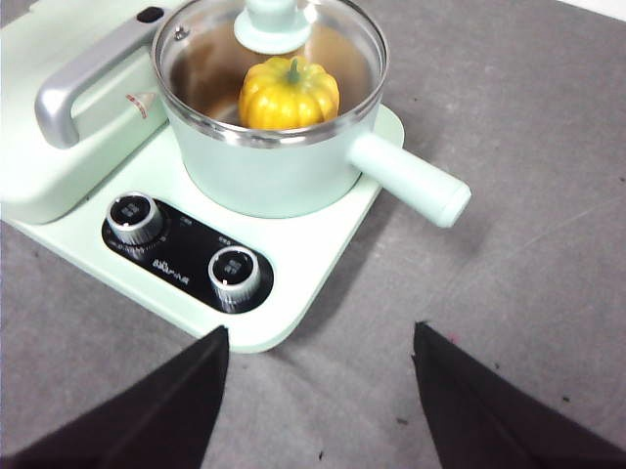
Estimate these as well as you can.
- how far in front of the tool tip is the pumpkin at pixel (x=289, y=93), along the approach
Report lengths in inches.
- Looking down the gripper's axis, the fingertips are behind the pumpkin at pixel (x=289, y=93) by 9.7 in.
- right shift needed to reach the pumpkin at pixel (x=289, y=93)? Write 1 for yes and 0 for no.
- 0
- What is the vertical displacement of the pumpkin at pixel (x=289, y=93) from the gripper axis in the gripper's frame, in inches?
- In the eye-in-hand camera, the up/down gap between the gripper's aim and the pumpkin at pixel (x=289, y=93) is 2.0 in up.
